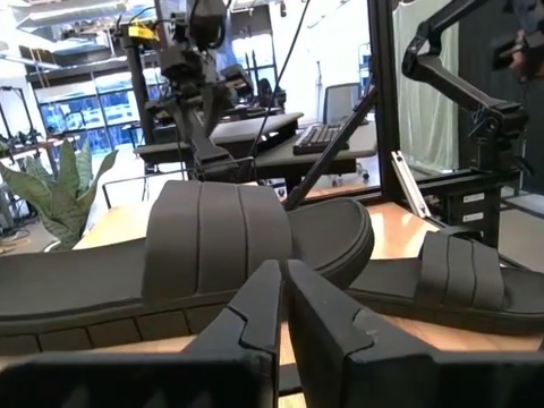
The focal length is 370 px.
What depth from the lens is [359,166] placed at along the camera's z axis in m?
0.966

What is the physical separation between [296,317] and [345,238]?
110mm

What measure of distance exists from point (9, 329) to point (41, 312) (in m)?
0.018

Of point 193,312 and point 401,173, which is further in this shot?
point 401,173

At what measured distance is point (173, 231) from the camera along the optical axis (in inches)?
6.41

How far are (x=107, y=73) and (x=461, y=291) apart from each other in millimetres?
5236

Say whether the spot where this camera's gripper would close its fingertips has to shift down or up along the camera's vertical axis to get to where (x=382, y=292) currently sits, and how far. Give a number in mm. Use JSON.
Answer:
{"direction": "down", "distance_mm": 82}

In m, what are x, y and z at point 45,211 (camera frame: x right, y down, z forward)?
(-0.361, 0.012, 0.558)

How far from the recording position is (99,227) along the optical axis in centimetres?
41.5

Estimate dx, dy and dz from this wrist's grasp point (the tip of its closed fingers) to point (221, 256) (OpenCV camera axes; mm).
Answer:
(-25, 3, 52)

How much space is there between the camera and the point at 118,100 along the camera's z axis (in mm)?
4755

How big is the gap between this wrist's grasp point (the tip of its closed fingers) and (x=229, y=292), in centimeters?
5.9

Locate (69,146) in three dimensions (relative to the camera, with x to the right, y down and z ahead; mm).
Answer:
(-320, -91, 557)

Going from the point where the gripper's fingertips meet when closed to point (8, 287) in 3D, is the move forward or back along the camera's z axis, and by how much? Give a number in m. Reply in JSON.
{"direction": "forward", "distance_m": 0.088}

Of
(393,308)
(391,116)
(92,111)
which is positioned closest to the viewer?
(393,308)

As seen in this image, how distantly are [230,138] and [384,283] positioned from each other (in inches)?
33.27

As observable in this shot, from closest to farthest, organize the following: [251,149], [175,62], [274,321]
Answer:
[274,321] < [175,62] < [251,149]

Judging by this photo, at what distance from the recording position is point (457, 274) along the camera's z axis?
0.394 m

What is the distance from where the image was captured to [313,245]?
0.643ft

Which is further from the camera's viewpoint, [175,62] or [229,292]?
[175,62]

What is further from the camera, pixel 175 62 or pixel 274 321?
pixel 175 62

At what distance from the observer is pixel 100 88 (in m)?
4.697

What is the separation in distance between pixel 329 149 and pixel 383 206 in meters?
0.172

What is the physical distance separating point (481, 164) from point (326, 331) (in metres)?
0.961

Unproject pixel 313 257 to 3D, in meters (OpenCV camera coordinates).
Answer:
(0.020, 0.027, 0.183)

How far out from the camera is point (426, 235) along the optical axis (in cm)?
46.5

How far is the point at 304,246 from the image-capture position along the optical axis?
0.646 ft
